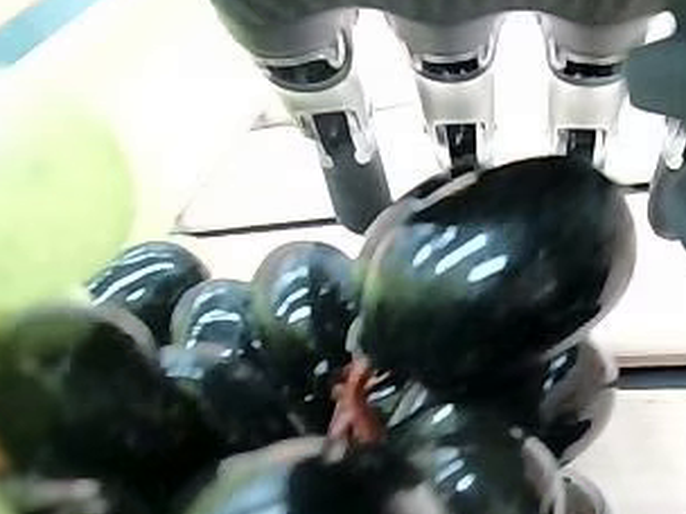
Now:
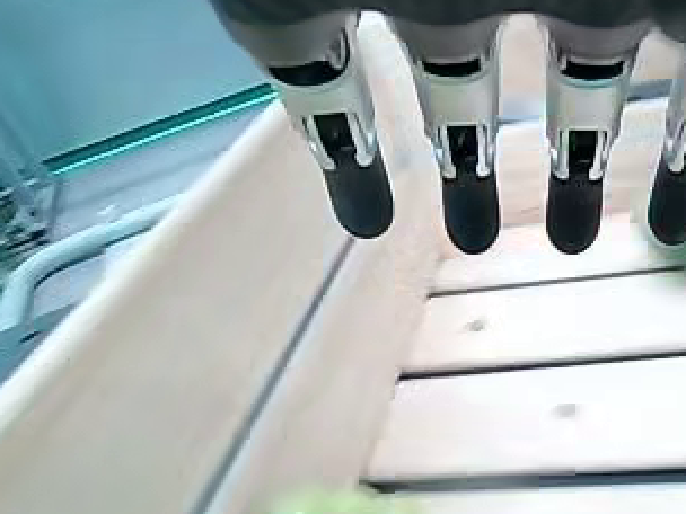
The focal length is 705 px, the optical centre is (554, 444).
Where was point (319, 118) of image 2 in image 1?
on the gripper
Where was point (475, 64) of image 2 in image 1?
on the gripper
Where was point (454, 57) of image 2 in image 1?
on the gripper
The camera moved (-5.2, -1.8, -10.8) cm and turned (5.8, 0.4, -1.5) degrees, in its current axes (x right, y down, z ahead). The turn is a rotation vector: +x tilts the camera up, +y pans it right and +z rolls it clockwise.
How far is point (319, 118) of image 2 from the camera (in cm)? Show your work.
Same point in image 1: it moves with the camera, so can't triangulate
Depth by eye ~ 13.6 cm
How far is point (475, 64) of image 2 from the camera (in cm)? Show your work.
Same point in image 1: it moves with the camera, so can't triangulate
Depth by eye ~ 13.8 cm
